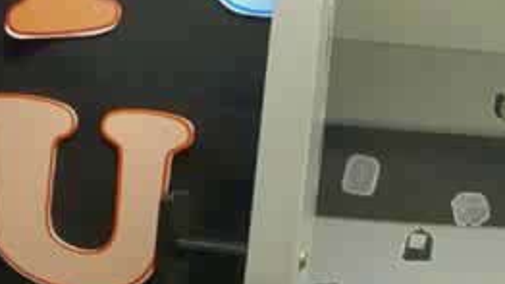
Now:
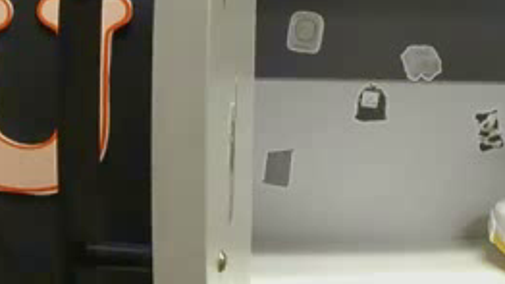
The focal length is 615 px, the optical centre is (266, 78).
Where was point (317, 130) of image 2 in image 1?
[363, 268]
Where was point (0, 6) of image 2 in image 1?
[65, 116]
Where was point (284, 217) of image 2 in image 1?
out of view
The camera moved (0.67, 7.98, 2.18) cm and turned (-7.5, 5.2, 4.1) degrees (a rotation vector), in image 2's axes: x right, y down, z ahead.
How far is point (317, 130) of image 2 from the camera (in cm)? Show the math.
Match in image 1: (363, 268)
Lens distortion: too large to triangulate
Estimated depth ~ 65.6 cm
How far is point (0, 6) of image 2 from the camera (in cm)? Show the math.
Match in image 1: (65, 116)
Lens distortion: too large to triangulate
Estimated depth ~ 74.7 cm
